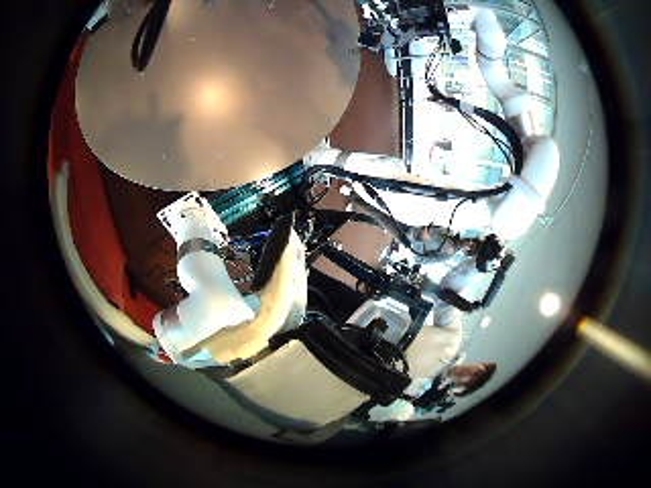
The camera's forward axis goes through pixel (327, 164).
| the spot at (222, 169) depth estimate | 29 centimetres |
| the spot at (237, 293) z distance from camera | 16 centimetres |
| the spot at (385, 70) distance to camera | 215 centimetres |
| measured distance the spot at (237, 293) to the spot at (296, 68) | 48 centimetres |
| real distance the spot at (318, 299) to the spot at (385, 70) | 284 centimetres |
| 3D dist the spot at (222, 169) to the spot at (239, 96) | 16 centimetres |
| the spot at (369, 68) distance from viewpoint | 182 centimetres |
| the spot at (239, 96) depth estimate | 28 centimetres |
